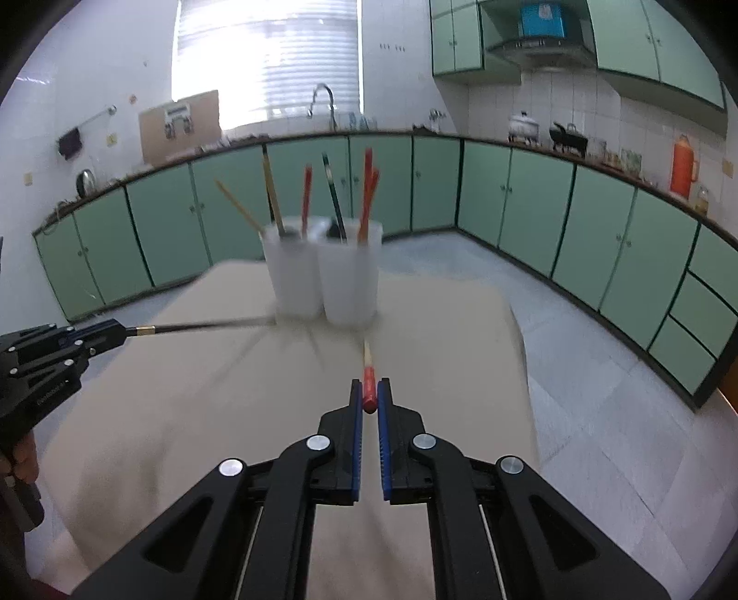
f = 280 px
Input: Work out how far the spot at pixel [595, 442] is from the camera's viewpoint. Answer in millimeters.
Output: About 658 millimeters.
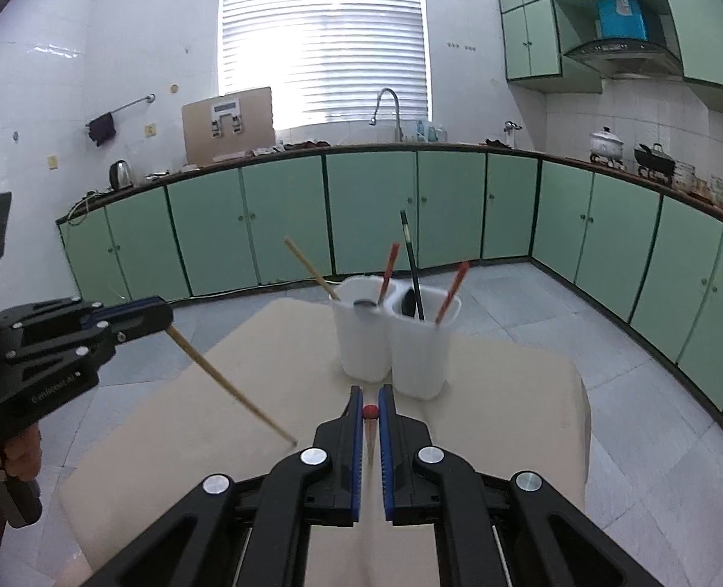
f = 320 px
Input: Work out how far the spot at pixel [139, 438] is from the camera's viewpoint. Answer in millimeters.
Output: About 317 millimeters.
